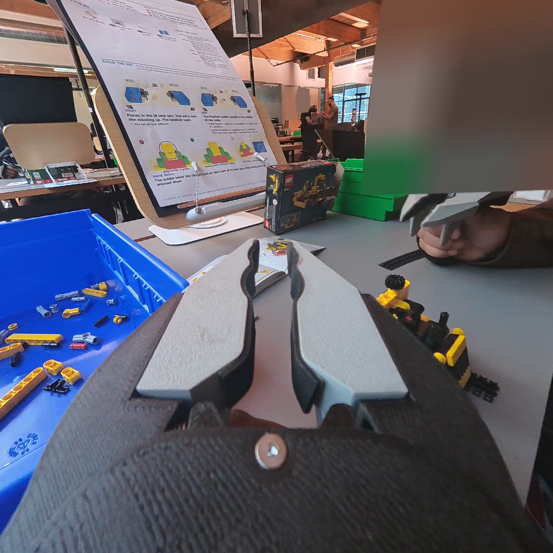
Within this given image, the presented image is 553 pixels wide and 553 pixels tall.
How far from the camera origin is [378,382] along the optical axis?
0.067 m

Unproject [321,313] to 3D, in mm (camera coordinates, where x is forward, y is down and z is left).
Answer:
(87, 12, -14)

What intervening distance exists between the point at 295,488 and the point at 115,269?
30.9 centimetres

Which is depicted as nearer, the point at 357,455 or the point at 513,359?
the point at 357,455

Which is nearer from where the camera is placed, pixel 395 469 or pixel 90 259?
pixel 395 469

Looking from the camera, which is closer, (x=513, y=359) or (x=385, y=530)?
(x=385, y=530)

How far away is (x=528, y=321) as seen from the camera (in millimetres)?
265

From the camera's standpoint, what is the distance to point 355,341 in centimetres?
7.8

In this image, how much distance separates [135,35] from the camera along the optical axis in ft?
1.419

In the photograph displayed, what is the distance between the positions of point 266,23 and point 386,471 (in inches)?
252.97

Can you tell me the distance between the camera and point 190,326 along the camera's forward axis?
0.081m

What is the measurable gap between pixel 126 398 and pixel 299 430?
4.1 cm

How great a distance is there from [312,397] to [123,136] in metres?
0.451

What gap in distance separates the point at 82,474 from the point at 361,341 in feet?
0.228

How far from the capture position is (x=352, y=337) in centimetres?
7.9

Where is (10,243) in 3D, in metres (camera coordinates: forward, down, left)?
(0.289, -0.037, 0.296)

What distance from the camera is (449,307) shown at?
289 mm

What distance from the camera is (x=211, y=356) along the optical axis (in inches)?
2.87

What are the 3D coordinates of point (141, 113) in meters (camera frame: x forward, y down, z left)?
(0.398, -0.252, 0.210)

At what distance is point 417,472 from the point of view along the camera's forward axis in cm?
4.9

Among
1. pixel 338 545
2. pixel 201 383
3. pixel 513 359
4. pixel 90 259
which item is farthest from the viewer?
pixel 90 259

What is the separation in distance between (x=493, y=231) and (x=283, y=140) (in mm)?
4796

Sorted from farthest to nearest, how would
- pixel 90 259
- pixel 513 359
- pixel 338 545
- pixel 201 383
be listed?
pixel 90 259, pixel 513 359, pixel 201 383, pixel 338 545
